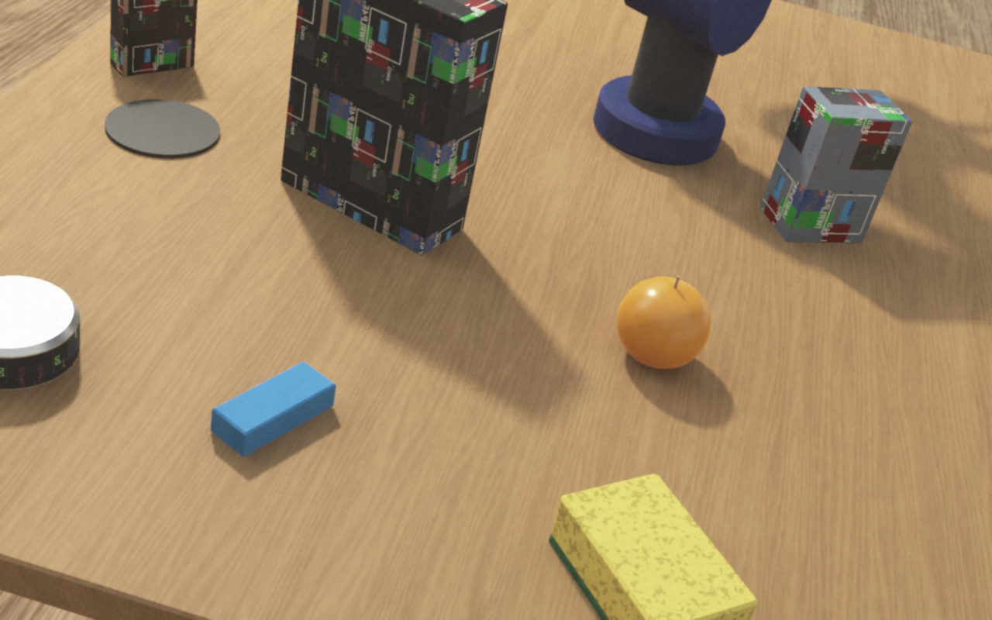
[request] Which one is deeper in the image, the box seen at (x=834, y=164) or the block seen at (x=272, y=408)?
[reply] The box.
[request] Please tell me whether point (x=829, y=3) or the coaster seen at (x=162, y=129) is farther from the camera.
[reply] Point (x=829, y=3).
[request] For this image, determine the depth of point (x=886, y=360). [millimetres]
[reply] ~1032 millimetres.
[request] Depth reading at point (x=638, y=529), in millimetres?
[reply] ~765 millimetres.
[request] Can you tell how far point (x=335, y=83) is from the camera, in millimetres?
[reply] ~1004 millimetres.
[request] Order point (x=915, y=141) and point (x=424, y=93) by distance to the camera: which is closest?
[reply] Point (x=424, y=93).
[request] Tell me the distance between the block seen at (x=272, y=408) and the box seen at (x=834, y=164). [millimetres]
[reply] ~560 millimetres.
[request] How far is point (x=424, y=93) to the coaster seen at (x=162, y=129), in millimetres?
[reply] ~278 millimetres.
